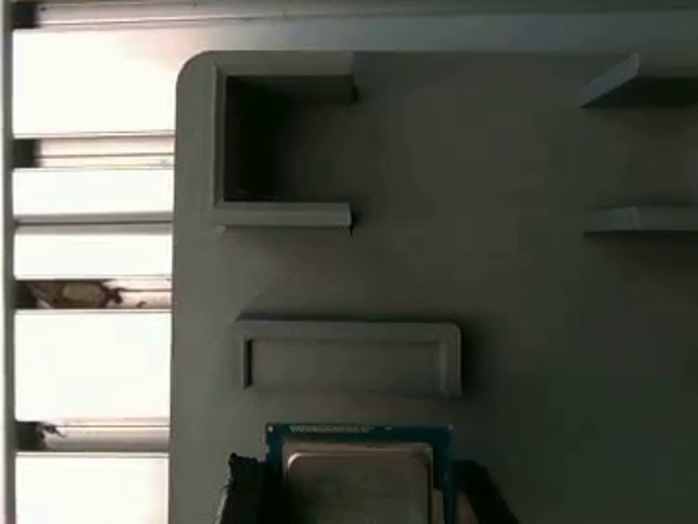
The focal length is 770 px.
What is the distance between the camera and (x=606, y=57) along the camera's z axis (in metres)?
0.20

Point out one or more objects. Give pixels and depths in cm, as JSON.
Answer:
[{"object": "cpu", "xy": [356, 519], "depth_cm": 15.0}, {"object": "tray", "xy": [553, 345], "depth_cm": 20.6}]

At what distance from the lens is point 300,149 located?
201 mm

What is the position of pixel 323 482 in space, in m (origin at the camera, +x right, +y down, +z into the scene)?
(-0.005, 0.042, 0.150)

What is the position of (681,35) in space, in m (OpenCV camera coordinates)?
(0.091, -0.062, 0.210)

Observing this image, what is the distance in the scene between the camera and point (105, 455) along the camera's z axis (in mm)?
213

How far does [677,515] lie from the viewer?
0.21m

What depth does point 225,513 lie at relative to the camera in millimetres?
132

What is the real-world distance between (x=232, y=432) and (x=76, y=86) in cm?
10.5

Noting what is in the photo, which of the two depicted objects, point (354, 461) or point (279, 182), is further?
point (279, 182)

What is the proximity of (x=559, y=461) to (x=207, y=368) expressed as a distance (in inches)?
3.76

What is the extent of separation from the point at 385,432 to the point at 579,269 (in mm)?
80

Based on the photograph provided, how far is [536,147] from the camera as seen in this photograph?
20.3cm

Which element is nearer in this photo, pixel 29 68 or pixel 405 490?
pixel 405 490

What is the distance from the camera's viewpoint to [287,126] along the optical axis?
0.659 ft

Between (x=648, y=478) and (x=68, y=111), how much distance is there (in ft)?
0.61

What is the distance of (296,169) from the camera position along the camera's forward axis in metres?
0.20

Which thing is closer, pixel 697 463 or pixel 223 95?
pixel 223 95
